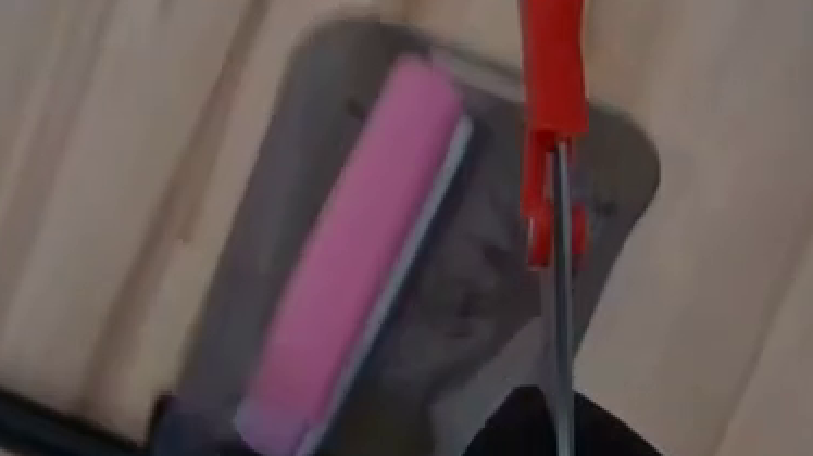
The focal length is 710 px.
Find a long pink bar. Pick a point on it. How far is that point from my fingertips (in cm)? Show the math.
Where the fingertips would meet: pixel (554, 427), depth ~ 11.0 cm
Long pink bar: pixel (351, 255), depth ~ 26.2 cm
Ahead = object depth - fingertip depth = 26.2 - 11.0 = 15.2 cm
Right of the fingertips ~ -6.1 cm
Down from the fingertips ~ -3.7 cm
Distance = sqrt(ahead**2 + right**2 + down**2) = sqrt(15.2**2 + (-6.1)**2 + (-3.7)**2) = 16.8 cm
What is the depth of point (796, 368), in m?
0.34
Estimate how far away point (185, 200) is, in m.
0.34
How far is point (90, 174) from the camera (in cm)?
33.7
